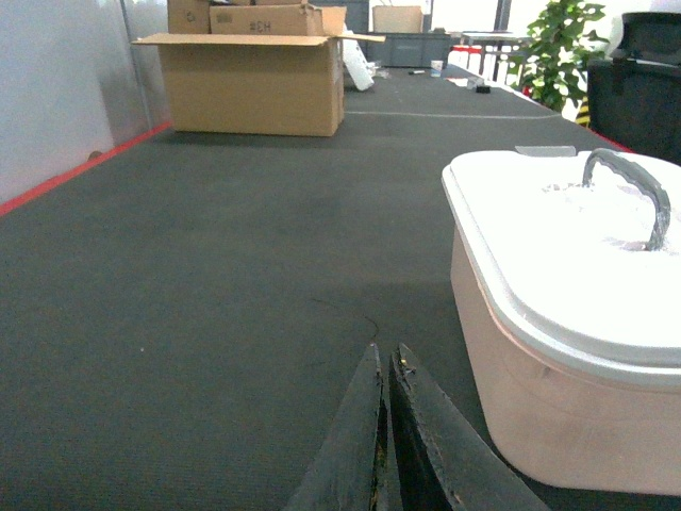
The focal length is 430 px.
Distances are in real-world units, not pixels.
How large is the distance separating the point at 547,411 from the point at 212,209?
2.077ft

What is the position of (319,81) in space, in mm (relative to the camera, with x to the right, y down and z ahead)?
(-69, -465, 1086)

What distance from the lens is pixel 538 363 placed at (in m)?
0.24

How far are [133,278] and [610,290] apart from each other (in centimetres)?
52.5

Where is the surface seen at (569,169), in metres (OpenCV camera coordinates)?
(0.221, -0.093, 0.420)

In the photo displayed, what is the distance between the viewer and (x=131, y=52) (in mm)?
1136

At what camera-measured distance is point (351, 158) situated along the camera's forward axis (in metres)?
1.00

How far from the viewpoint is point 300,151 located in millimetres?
1043

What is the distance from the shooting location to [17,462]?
1.075ft

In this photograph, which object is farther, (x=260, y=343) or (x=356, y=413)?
(x=260, y=343)

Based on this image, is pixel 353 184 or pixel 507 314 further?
pixel 353 184

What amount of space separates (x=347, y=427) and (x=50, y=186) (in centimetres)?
100.6

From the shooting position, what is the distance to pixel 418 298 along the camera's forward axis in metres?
0.51

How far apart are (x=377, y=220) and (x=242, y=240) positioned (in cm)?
22.0

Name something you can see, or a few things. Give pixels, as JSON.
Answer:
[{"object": "potted plant", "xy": [559, 48]}, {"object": "open cardboard carton", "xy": [250, 80]}]

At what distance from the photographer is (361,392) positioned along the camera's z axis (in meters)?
0.08

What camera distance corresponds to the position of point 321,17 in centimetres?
119.5

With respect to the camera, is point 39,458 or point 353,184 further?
point 353,184
